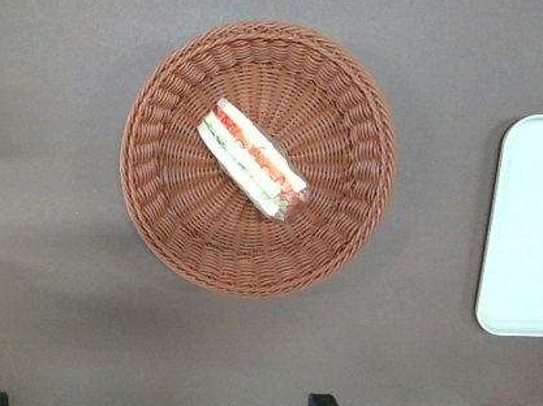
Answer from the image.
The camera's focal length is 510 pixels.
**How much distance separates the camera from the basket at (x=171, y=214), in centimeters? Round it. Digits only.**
59

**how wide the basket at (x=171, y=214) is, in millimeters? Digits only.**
291

